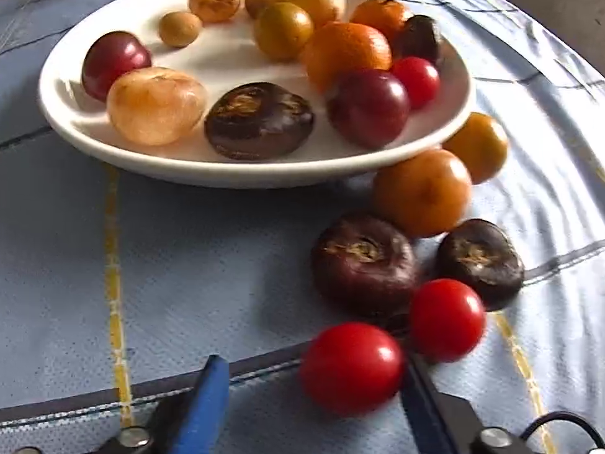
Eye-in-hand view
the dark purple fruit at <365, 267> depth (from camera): 0.136 m.
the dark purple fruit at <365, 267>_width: 0.040 m.
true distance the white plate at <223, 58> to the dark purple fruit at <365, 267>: 0.171 m.
